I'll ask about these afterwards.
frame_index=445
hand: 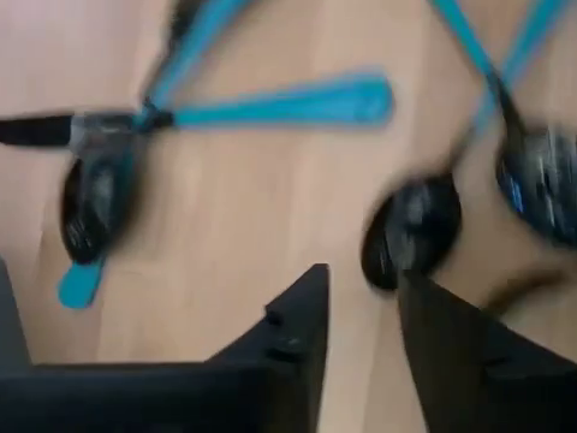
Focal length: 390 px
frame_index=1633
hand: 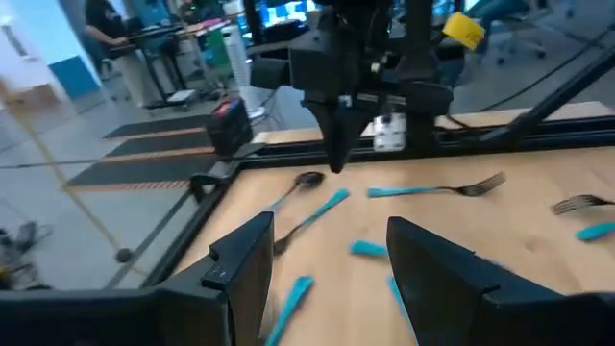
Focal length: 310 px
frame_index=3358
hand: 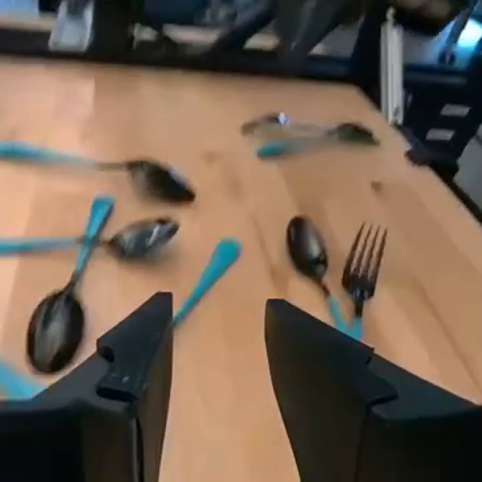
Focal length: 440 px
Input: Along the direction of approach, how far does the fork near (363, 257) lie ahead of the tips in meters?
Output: 0.239 metres
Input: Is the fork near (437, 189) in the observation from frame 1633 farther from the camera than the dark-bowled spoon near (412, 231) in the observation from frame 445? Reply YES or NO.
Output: YES
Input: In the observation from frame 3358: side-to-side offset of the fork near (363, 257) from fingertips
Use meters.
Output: Right by 0.137 metres
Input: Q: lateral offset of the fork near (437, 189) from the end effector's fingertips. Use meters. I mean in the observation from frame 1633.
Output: Right by 0.188 metres
